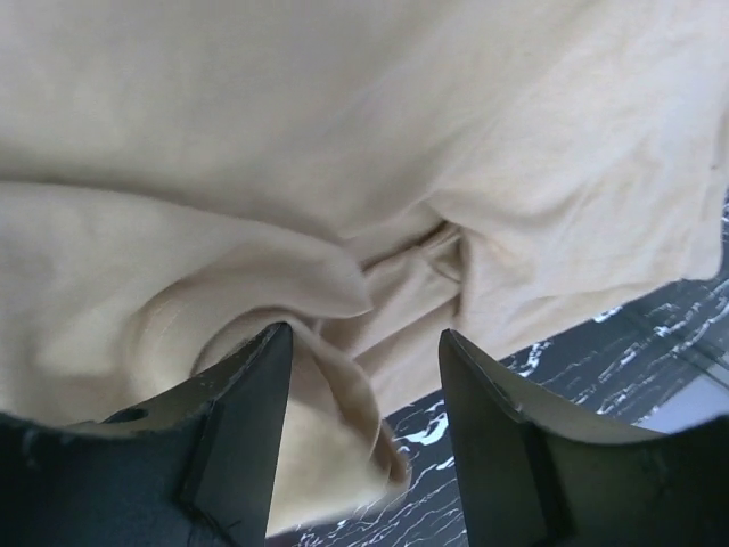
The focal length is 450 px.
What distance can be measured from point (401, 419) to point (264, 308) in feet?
0.50

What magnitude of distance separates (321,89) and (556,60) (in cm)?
9.6

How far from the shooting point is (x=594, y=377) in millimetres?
370

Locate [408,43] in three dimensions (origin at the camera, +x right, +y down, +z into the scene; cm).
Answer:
(1.3, -7.9, 14.9)

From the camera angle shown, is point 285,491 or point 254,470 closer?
point 254,470

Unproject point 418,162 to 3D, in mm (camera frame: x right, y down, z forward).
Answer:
(19, -44, 168)

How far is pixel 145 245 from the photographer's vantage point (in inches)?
5.18

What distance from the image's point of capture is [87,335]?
0.450ft

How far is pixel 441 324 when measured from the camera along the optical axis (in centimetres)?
21.8

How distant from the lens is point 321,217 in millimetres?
167

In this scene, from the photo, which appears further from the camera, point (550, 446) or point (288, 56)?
point (288, 56)

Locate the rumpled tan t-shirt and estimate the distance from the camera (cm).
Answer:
(343, 137), 15.4 cm

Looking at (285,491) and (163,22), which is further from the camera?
(285,491)

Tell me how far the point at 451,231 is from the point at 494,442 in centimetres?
12.0

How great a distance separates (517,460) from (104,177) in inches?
5.24

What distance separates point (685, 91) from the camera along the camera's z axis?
21.1 centimetres

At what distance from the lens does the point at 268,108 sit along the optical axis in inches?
5.52

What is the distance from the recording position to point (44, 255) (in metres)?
0.12
